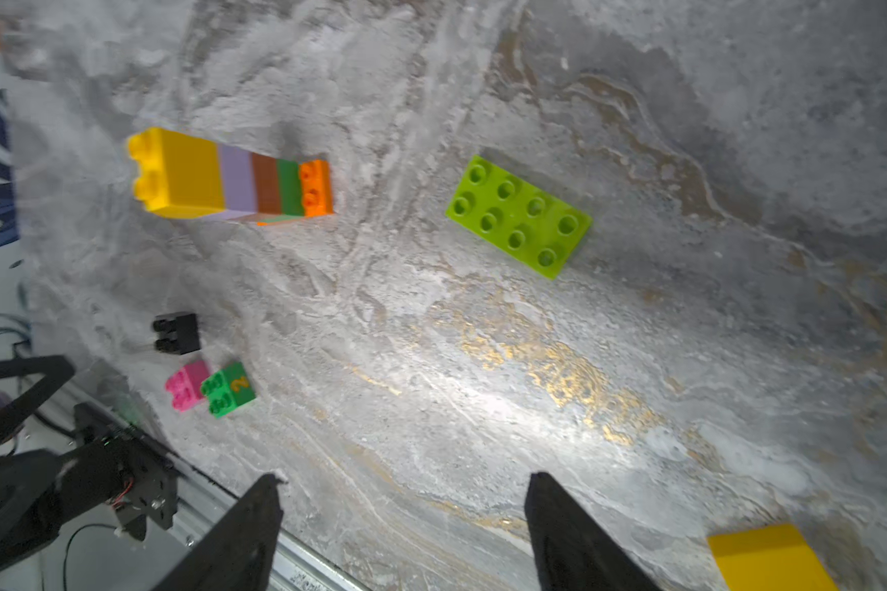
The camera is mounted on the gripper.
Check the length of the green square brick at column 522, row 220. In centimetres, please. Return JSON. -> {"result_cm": 6.3}
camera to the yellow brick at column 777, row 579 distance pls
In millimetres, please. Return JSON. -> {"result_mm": 134}
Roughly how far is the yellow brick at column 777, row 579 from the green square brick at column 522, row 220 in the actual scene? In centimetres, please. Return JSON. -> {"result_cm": 16.7}
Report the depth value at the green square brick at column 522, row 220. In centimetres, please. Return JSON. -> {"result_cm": 16.7}
